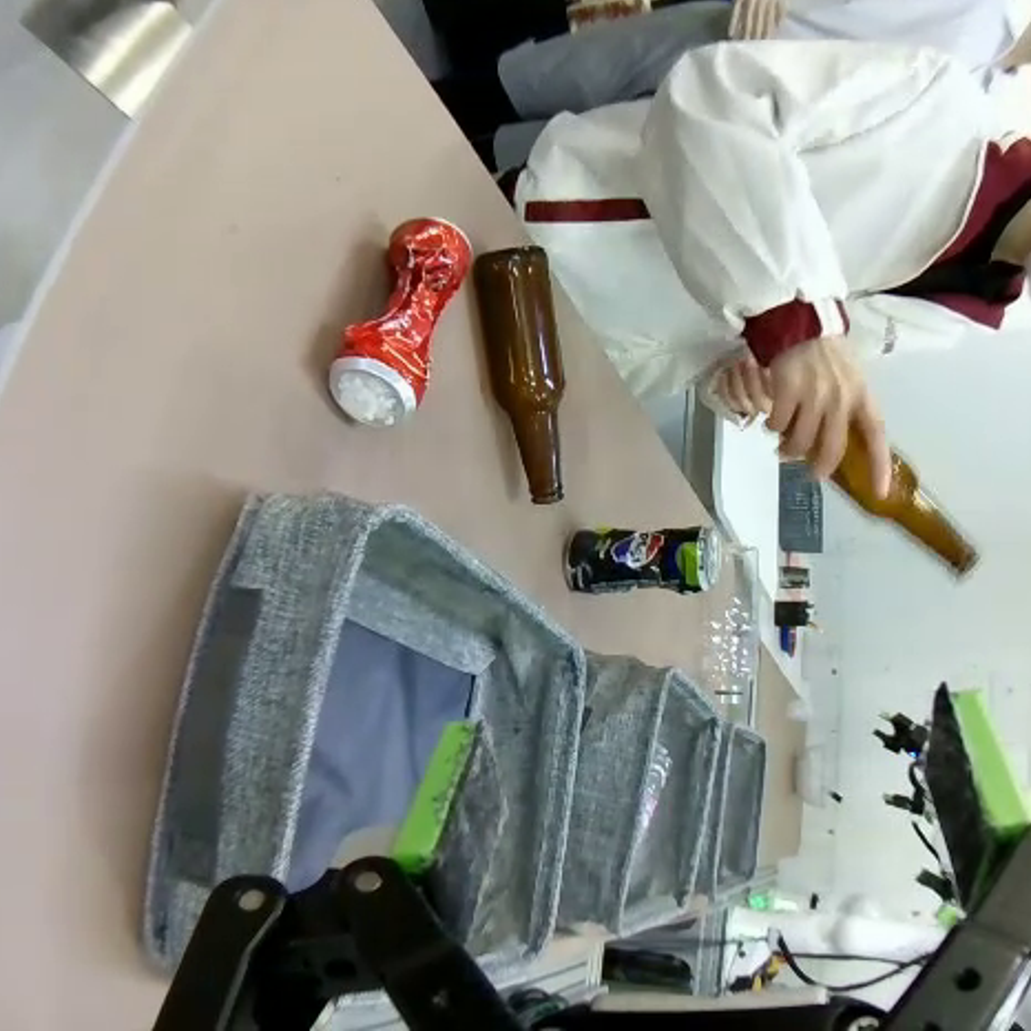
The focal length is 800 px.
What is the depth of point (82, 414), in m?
0.282
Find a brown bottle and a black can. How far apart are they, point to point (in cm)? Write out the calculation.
Brown bottle: pixel (509, 277), depth ≈ 55.8 cm
Black can: pixel (607, 560), depth ≈ 69.6 cm
Gap across the image ≈ 22.4 cm
Depth gap = 69.6 - 55.8 = 13.8 cm
Straight-line distance = sqrt(gap across the image^2 + depth gap^2) = sqrt(22.4^2 + 13.8^2) = 26.3 cm
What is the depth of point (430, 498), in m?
0.519
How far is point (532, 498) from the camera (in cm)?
65.2
